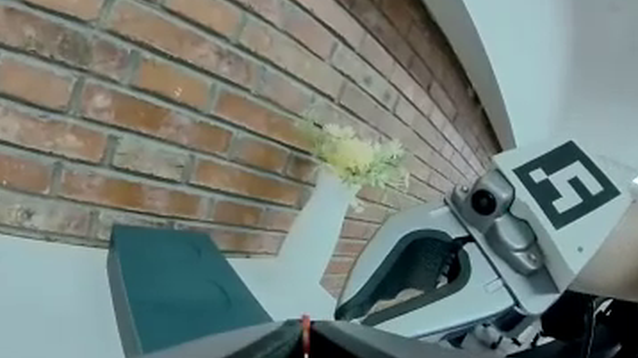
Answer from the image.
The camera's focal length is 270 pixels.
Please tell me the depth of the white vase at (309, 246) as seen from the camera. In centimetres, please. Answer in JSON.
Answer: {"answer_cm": 46.6}
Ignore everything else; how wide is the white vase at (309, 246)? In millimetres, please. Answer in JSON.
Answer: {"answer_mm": 81}
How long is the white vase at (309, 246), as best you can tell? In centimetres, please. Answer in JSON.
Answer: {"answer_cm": 19.6}
